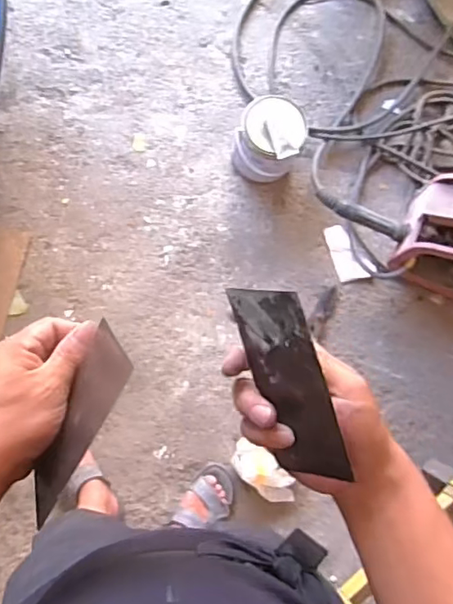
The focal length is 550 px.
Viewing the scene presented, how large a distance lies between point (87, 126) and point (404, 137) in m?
0.862

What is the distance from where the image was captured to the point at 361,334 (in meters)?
1.430

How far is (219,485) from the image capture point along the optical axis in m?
1.273

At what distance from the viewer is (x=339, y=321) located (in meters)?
1.425

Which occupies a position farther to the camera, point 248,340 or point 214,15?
point 214,15

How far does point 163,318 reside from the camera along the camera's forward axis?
4.478 feet

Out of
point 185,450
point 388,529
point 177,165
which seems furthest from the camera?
point 177,165

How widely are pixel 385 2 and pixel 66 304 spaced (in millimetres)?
1265

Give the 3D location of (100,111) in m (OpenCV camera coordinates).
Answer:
(-0.352, -0.522, 1.474)

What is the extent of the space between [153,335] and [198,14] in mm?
936

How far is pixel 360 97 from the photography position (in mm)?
1563

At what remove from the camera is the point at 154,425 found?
1.301 meters

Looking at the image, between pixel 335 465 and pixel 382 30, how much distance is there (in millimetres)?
1547

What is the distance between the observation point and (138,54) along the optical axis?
1.517m

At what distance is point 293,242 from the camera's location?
4.767ft

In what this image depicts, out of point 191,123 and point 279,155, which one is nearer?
point 279,155

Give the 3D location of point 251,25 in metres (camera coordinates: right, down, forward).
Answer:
(0.061, -0.791, 1.583)

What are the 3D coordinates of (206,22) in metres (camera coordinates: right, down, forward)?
(-0.067, -0.795, 1.558)

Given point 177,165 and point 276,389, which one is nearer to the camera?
point 276,389

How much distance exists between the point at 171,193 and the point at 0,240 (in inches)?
18.19

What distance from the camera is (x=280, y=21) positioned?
159.9 cm

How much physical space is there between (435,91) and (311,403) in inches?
57.78

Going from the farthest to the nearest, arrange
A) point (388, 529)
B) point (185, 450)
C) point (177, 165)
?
point (177, 165) > point (185, 450) > point (388, 529)
